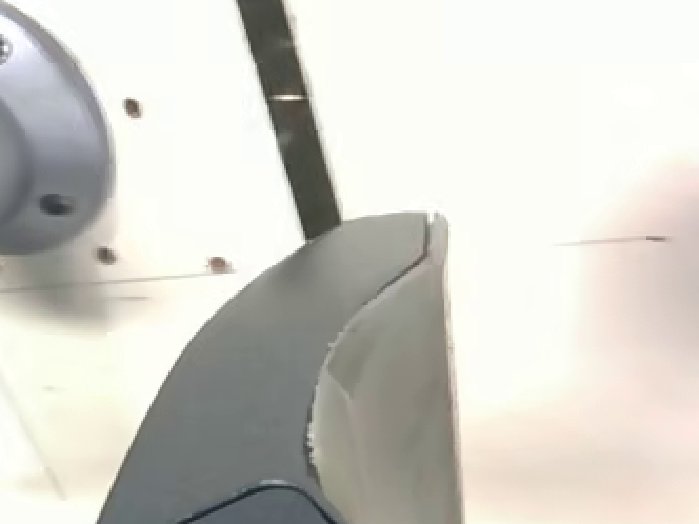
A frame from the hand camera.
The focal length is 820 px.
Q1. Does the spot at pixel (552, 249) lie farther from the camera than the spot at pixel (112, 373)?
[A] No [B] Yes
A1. A

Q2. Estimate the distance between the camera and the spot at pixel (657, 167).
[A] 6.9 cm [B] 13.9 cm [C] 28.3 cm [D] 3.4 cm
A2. C

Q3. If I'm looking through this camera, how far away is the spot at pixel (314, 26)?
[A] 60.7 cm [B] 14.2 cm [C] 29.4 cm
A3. C

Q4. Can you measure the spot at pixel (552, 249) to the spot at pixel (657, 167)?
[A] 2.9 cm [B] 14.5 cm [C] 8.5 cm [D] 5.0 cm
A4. D

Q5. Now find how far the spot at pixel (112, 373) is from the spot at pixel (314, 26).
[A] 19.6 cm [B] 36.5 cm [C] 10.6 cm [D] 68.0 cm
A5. A

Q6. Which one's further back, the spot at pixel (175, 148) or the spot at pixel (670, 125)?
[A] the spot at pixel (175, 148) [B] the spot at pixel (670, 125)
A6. A

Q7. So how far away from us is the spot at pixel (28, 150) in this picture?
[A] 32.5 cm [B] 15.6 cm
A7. A

